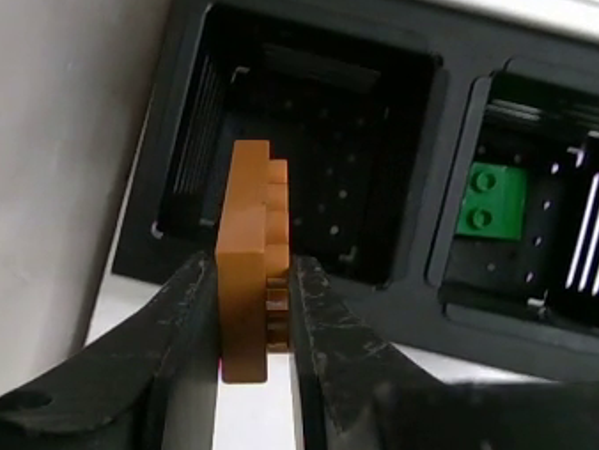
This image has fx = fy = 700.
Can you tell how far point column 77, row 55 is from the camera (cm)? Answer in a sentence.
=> The camera's distance to point column 77, row 55 comes out to 25.2 centimeters.
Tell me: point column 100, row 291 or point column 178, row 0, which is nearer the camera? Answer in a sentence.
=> Comparing point column 100, row 291 and point column 178, row 0, the smaller distance from the camera belongs to point column 178, row 0.
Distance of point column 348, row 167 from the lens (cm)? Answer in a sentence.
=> The distance between the lens and point column 348, row 167 is 32.3 centimeters.
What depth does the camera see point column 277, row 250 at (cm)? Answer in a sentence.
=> The camera sees point column 277, row 250 at a depth of 13.8 centimeters.
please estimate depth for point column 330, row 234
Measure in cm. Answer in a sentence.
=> From the viewpoint of this photo, point column 330, row 234 is 32.4 centimeters away.
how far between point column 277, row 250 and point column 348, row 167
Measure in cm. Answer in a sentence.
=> The distance from point column 277, row 250 to point column 348, row 167 is 19.0 centimeters.
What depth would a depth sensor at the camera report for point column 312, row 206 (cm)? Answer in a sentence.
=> The distance between the lens and point column 312, row 206 is 32.4 centimeters.
